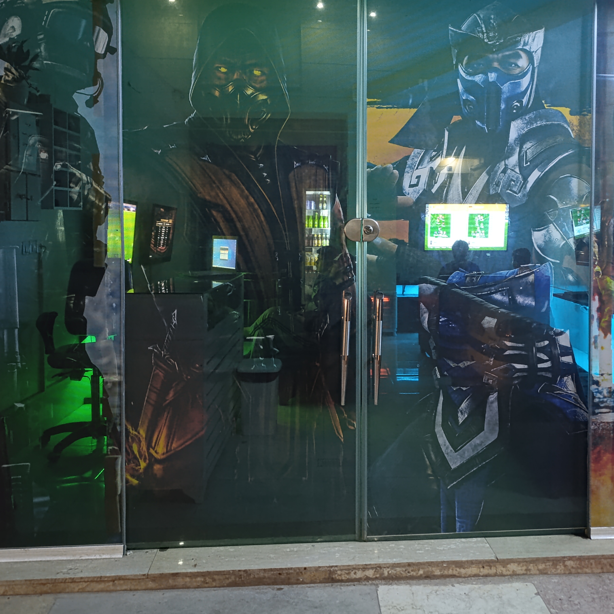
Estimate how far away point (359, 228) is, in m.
2.64
